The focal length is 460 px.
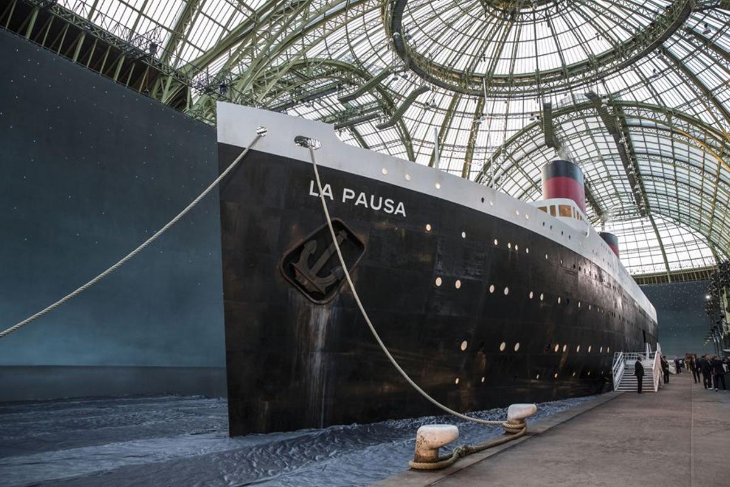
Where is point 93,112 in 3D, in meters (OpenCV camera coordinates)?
(-7.95, -3.84, 13.41)

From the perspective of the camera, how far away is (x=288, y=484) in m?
5.36

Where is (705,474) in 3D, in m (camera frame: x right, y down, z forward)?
(3.47, 2.35, 4.66)

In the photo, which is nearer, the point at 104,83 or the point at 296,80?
the point at 104,83

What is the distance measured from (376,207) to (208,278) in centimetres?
1008

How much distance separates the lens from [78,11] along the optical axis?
640 inches

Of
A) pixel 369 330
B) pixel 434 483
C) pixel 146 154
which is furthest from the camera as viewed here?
pixel 146 154

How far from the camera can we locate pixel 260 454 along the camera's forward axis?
630 centimetres

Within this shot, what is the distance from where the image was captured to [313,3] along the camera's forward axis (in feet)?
67.3

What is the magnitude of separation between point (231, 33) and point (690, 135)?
93.9 ft

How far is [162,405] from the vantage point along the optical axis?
502 inches

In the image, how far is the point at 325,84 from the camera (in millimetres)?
27406

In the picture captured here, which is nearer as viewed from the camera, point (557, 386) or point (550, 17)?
point (557, 386)

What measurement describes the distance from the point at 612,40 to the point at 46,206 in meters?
29.2

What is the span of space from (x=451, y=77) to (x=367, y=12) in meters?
9.62

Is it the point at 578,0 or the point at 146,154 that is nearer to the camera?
the point at 146,154

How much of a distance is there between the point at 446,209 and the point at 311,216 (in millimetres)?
2788

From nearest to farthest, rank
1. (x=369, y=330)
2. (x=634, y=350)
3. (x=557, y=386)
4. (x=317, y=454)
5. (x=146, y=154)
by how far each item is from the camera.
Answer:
(x=317, y=454) < (x=369, y=330) < (x=557, y=386) < (x=146, y=154) < (x=634, y=350)

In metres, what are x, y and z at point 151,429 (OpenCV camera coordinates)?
(-4.31, 3.74, 9.23)

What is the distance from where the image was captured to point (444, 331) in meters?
8.38

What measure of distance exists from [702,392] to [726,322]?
126 ft

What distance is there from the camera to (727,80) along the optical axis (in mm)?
27609

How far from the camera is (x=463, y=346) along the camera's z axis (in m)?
8.73
